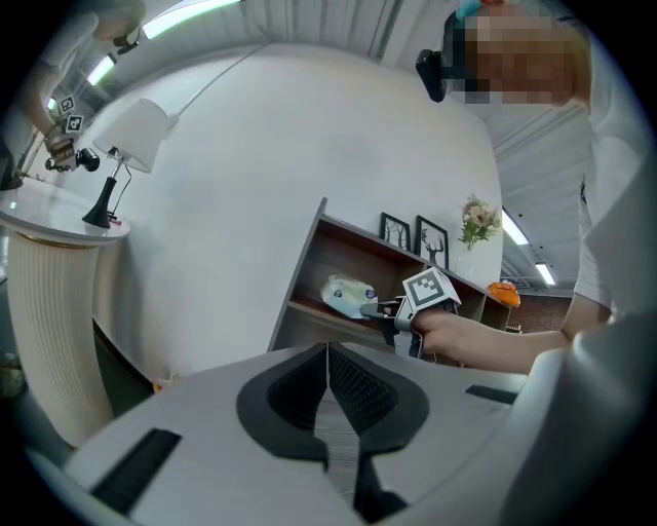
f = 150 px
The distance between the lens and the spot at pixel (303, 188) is five hundred eleven millimetres.
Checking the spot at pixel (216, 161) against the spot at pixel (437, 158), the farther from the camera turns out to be the spot at pixel (437, 158).
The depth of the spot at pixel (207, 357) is four hundred twenty-one millimetres.
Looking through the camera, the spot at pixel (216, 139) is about four hundred ninety-six millimetres away.
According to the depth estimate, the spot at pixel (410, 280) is two hundred seventy millimetres from the camera.
